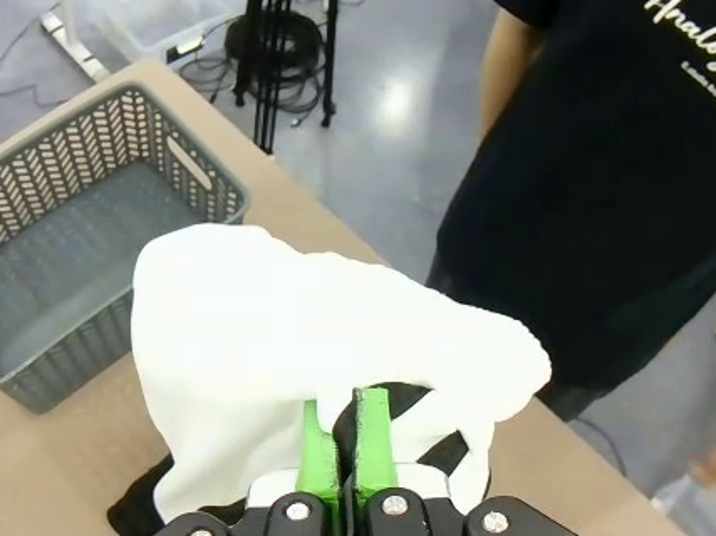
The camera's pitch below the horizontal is 59 degrees.
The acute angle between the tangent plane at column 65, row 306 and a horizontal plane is 0 degrees.
